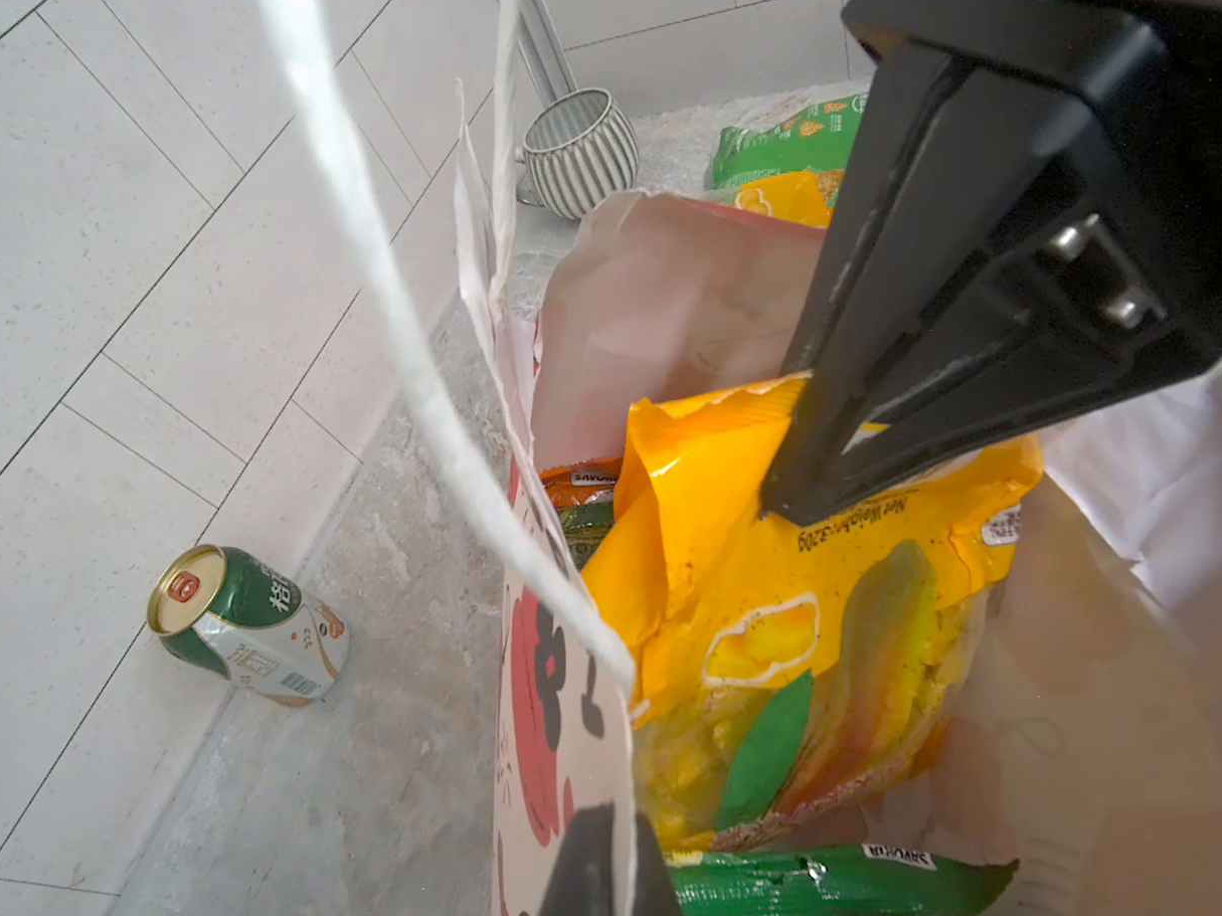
the green-and-white can span	11.9cm
the striped mug camera depth	59.3cm
depth reading for the green-and-white can	38.6cm
distance the green-and-white can @ 230,615 to the striped mug @ 579,143	44.5cm
